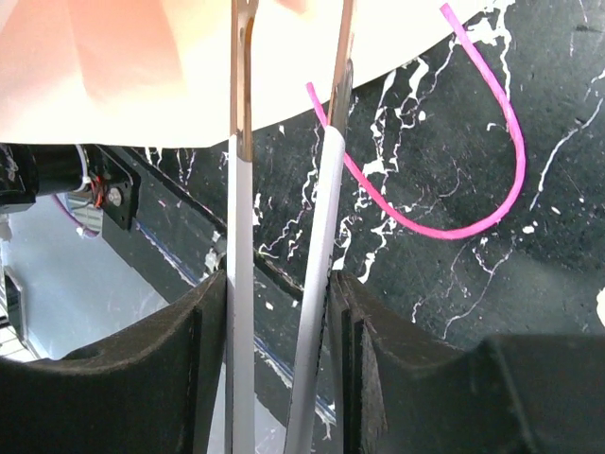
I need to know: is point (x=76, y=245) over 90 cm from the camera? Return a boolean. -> false
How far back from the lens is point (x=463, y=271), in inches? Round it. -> ~9 in
